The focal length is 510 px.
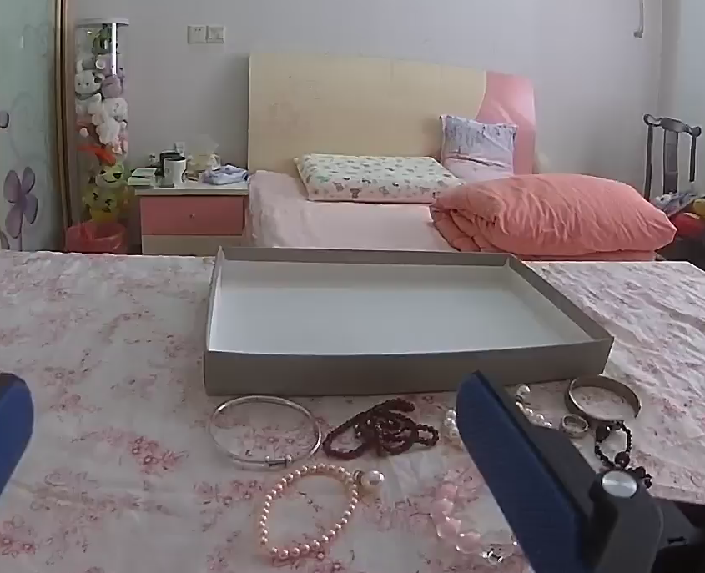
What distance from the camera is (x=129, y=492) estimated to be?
240mm

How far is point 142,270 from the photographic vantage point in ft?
1.689

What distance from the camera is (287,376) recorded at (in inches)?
13.25

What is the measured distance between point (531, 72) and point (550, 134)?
371 millimetres

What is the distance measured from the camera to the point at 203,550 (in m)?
0.217

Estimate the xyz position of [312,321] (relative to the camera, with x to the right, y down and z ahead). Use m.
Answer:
(-0.034, 0.030, 0.446)

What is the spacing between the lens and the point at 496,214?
1.355m

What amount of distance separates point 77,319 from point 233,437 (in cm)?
20.4

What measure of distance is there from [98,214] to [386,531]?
217.3 cm

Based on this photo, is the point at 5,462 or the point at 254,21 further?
the point at 254,21

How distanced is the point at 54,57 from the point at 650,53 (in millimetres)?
3431

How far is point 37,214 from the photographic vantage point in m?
1.794

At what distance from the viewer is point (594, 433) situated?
13.10 inches

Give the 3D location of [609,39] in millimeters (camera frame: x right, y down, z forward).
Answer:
(1632, -1396, 2559)

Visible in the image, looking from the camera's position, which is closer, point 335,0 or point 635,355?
point 635,355

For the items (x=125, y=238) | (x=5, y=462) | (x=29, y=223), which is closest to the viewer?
(x=5, y=462)

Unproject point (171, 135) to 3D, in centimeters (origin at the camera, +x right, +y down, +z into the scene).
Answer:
(-83.0, -70.2, 220.2)

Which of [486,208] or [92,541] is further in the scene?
[486,208]

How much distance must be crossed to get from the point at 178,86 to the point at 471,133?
4.586ft

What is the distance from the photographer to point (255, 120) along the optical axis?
86.38 inches

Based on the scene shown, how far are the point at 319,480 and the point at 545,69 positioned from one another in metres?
2.818

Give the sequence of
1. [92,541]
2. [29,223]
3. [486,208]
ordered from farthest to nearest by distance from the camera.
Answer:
[29,223]
[486,208]
[92,541]

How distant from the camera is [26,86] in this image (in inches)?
61.40
